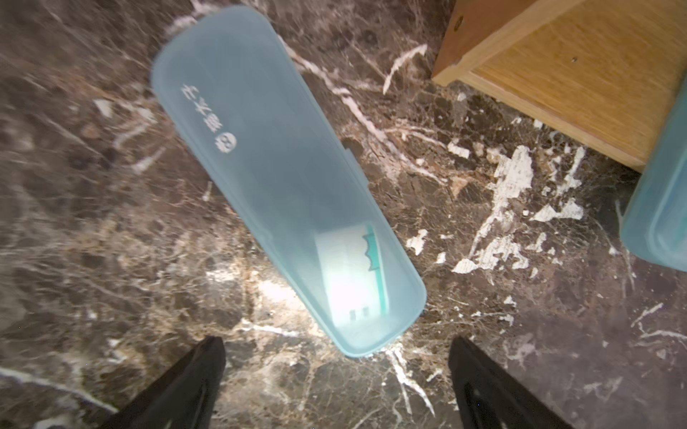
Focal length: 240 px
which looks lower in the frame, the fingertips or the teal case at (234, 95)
the fingertips
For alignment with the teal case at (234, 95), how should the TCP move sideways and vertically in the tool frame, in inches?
2.3 inches left; 3.2 inches up
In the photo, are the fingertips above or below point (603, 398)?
above
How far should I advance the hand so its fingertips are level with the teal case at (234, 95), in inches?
3.6 inches
